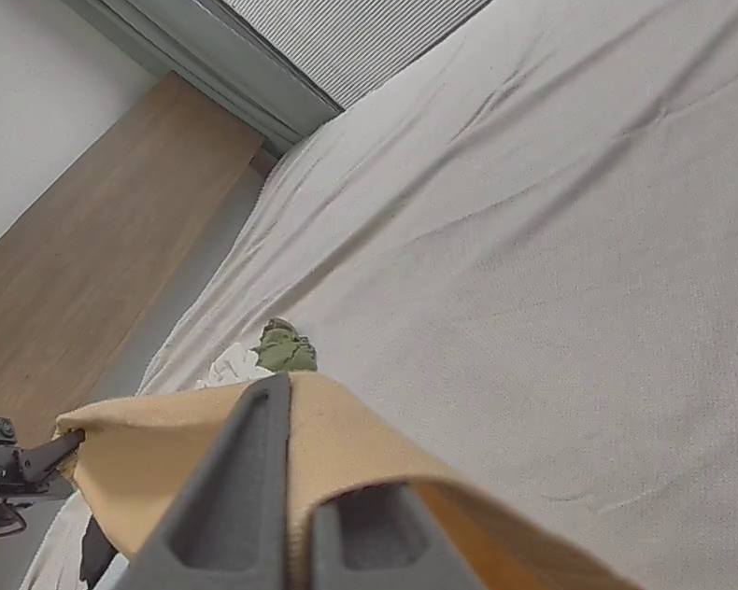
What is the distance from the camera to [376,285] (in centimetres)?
63.3

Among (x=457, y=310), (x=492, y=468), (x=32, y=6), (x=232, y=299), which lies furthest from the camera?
(x=32, y=6)

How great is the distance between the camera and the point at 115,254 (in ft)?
3.704

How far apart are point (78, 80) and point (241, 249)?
759 mm

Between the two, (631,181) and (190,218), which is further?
(190,218)

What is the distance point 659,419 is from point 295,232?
788mm

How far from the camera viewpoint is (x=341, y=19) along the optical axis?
120.5cm

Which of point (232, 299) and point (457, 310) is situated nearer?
point (457, 310)

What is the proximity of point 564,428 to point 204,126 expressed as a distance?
4.473 feet

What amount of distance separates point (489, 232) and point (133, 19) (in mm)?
1284

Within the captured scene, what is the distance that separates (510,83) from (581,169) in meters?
0.272

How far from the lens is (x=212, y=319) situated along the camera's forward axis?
0.984 meters

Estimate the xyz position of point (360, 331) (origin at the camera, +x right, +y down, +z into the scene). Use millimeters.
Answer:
(-10, 45, 602)

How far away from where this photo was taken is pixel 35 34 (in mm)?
1110

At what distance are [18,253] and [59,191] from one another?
0.199 m

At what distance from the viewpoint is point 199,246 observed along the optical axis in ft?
4.407

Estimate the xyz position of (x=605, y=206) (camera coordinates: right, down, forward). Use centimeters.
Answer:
(20.8, -6.6, 40.6)

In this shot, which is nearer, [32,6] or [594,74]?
[594,74]

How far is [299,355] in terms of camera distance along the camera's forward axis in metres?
0.634

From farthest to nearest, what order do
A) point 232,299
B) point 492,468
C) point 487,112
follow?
point 232,299
point 487,112
point 492,468

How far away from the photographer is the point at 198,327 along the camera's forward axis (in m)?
1.063

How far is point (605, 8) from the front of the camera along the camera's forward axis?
0.551 m

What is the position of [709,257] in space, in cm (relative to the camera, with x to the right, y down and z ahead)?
(23.3, -1.1, 30.6)
